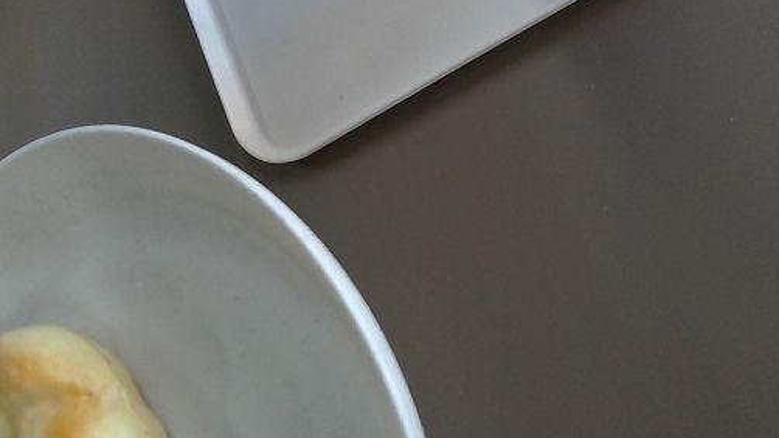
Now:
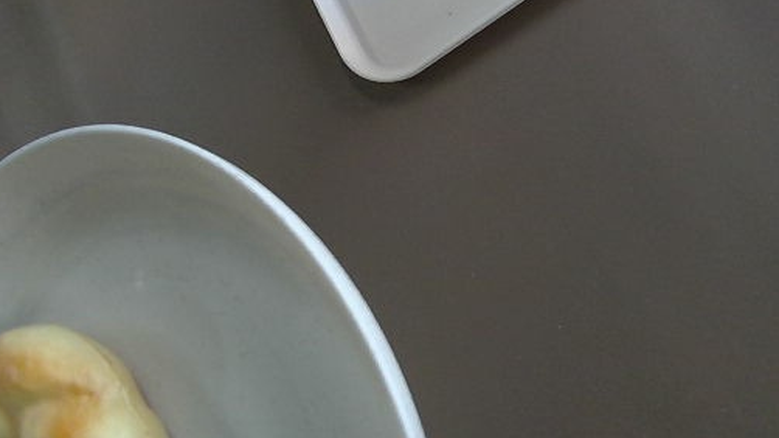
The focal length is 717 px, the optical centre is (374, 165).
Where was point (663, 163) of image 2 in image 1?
[531, 279]
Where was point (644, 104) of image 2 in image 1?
[518, 217]
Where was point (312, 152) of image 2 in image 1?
hidden
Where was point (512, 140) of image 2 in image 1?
[392, 237]
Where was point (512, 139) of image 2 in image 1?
[392, 235]
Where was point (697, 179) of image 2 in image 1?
[562, 300]
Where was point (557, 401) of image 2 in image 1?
out of view
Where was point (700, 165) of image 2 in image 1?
[566, 286]
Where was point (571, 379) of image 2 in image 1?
out of view
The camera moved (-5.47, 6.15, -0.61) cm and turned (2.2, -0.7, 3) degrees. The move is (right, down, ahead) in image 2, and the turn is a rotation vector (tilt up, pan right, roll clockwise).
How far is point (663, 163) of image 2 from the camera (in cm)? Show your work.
Same point in image 1: (531, 279)
Lens distortion: small
Corrected for the turn = (531, 279) rotated by (-2.2, 0.7, -3) degrees = (548, 299)
Parallax in y = 299 - 163 = 136 px
Pixels from centre = 299 - 165 = 134 px
Depth = (focal length · move down - pixels from centre · move ahead) / parallax = (717 · 6.15 - 134 · (-0.61)) / 136 = (4409.55 - (-81.74)) / 136 = 4491.29 / 136 = 33.0 cm
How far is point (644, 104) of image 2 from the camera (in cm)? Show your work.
Same point in image 1: (518, 217)
Lens distortion: small
Corrected for the turn = (518, 217) rotated by (-2.2, 0.7, -3) degrees = (531, 237)
Parallax in y = 237 - 104 = 133 px
Pixels from centre = 237 - 165 = 72 px
Depth = (focal length · move down - pixels from centre · move ahead) / parallax = (717 · 6.15 - 72 · (-0.61)) / 133 = (4409.55 - (-43.92)) / 133 = 4453.47 / 133 = 33.5 cm
